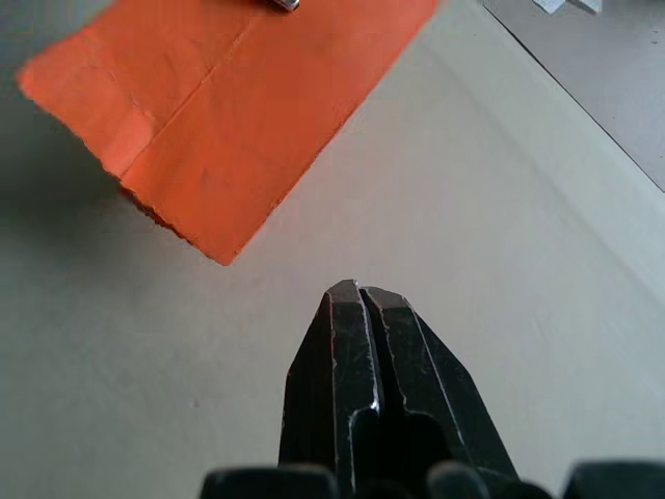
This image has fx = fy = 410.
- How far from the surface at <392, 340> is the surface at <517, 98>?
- Roughly 20.8 centimetres.
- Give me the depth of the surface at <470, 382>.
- Roughly 6.6 centimetres.
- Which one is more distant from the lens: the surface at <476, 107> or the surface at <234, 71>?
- The surface at <476, 107>.
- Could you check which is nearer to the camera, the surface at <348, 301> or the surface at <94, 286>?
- The surface at <348, 301>.
